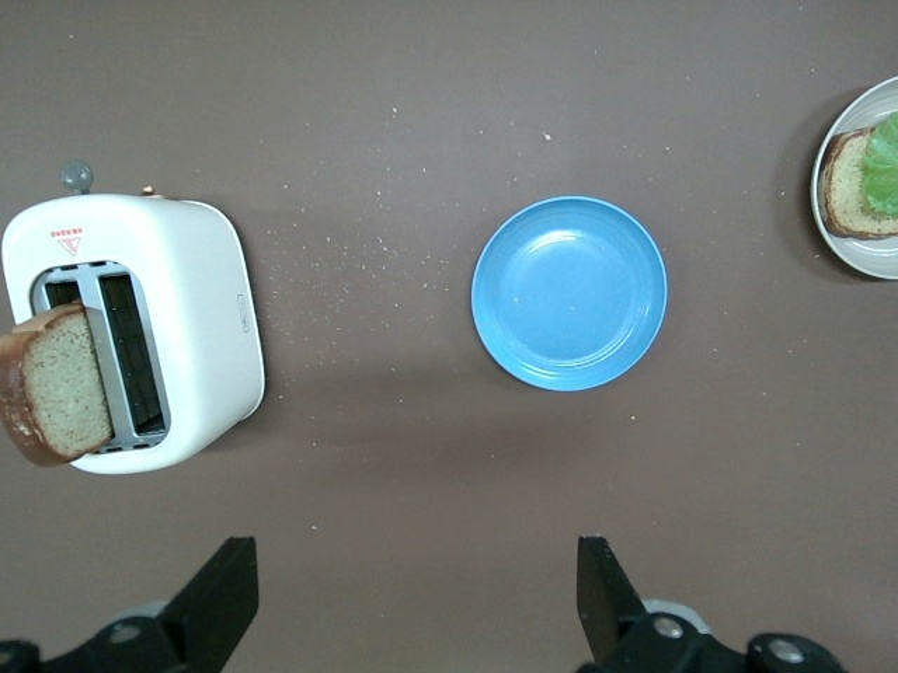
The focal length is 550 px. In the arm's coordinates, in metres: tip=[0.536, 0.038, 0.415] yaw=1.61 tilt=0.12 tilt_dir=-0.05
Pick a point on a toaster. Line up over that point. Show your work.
Toaster: at (155, 265)
Going straight down, the gripper lands at: (447, 320)
Error right in the image ≈ -0.217 m
Error up in the image ≈ 0.073 m
Image right, in the arm's axes = (cos(yaw), sin(yaw)) = (cos(1.61), sin(1.61)) = (-0.039, 0.999)
Image up, in the arm's axes = (-sin(yaw), cos(yaw)) = (-0.999, -0.039)
Move = error right × image right + error up × image up = -0.217 × (-0.039, 0.999) + 0.073 × (-0.999, -0.039) = (-0.064, -0.220) m
Target = tip + move = (0.536, 0.038) + (-0.064, -0.220) = (0.472, -0.182) m
Distance to move = √((-0.064)² + (-0.220)²) = 0.229 m
Lined up already (within 0.02 m)? 0.229 ≥ 0.02, so no
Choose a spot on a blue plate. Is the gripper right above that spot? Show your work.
Blue plate: at (568, 293)
Going straight down, the gripper lands at: (447, 320)
Error right in the image ≈ 0.126 m
Error up in the image ≈ 0.027 m
Image right, in the arm's axes = (cos(yaw), sin(yaw)) = (cos(1.61), sin(1.61)) = (-0.039, 0.999)
Image up, in the arm's axes = (-sin(yaw), cos(yaw)) = (-0.999, -0.039)
Move = error right × image right + error up × image up = 0.126 × (-0.039, 0.999) + 0.027 × (-0.999, -0.039) = (-0.032, 0.125) m
Target = tip + move = (0.536, 0.038) + (-0.032, 0.125) = (0.504, 0.163) m
Distance to move = √((-0.032)² + 0.125²) = 0.129 m
Lined up (within 0.02 m)? 0.129 ≥ 0.02, so no
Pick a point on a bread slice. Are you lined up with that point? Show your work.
Bread slice: at (54, 410)
Going straight down, the gripper lands at: (447, 320)
Error right in the image ≈ -0.269 m
Error up in the image ≈ -0.022 m
Image right, in the arm's axes = (cos(yaw), sin(yaw)) = (cos(1.61), sin(1.61)) = (-0.039, 0.999)
Image up, in the arm's axes = (-sin(yaw), cos(yaw)) = (-0.999, -0.039)
Move = error right × image right + error up × image up = -0.269 × (-0.039, 0.999) + (-0.022) × (-0.999, -0.039) = (0.032, -0.268) m
Target = tip + move = (0.536, 0.038) + (0.032, -0.268) = (0.568, -0.230) m
Distance to move = √(0.032² + (-0.268)²) = 0.270 m
Lined up (within 0.02 m)? 0.270 ≥ 0.02, so no
